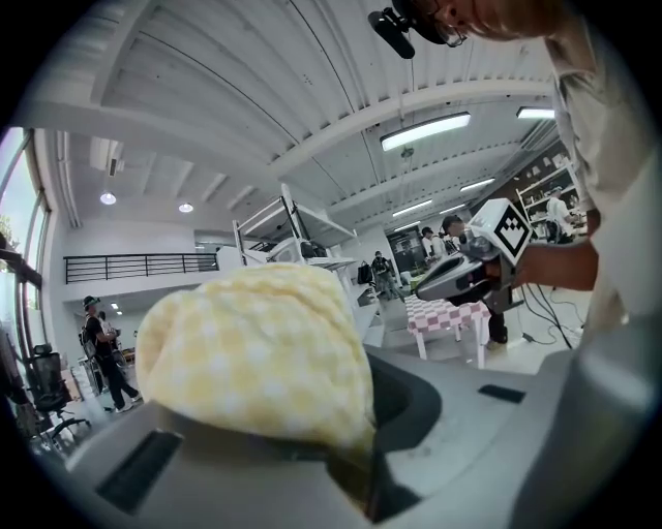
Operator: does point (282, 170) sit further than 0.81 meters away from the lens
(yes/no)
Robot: yes
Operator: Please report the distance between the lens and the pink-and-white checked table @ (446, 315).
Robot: ~1.03 meters
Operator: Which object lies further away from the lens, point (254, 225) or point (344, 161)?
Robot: point (344, 161)
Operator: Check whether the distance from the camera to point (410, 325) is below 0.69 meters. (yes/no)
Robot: no
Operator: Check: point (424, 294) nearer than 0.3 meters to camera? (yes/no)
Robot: yes
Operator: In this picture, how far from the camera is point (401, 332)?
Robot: ~2.54 meters
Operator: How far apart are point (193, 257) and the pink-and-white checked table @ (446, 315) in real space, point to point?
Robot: ~8.14 meters
